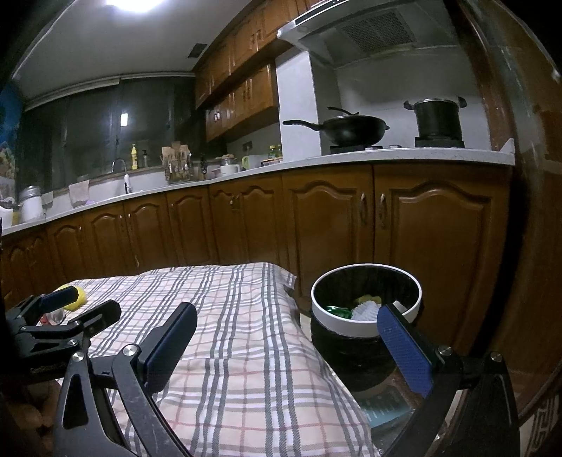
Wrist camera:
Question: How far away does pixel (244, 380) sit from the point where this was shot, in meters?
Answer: around 0.217 meters

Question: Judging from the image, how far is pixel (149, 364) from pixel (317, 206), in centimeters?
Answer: around 84.1 centimeters

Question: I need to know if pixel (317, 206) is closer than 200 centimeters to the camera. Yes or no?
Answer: yes

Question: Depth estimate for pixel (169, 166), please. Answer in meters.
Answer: around 1.712 meters

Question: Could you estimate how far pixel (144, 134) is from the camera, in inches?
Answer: around 66.9 inches

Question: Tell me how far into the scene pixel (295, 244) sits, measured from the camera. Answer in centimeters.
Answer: around 102.5 centimeters

